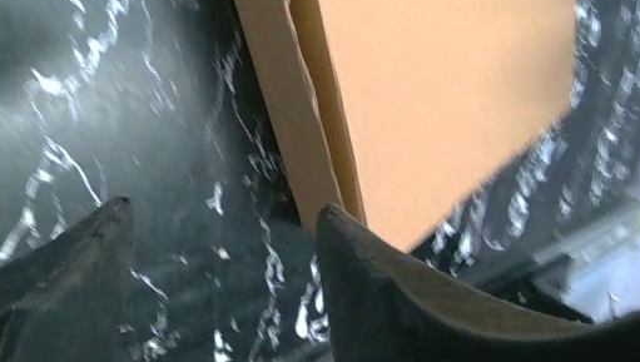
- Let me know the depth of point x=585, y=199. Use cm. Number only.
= 62.0
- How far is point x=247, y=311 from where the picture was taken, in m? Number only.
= 0.326
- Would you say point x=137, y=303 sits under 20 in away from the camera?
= Yes.
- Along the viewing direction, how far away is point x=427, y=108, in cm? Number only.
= 26.6
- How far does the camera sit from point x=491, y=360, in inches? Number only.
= 2.2
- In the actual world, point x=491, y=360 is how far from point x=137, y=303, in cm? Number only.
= 24.4
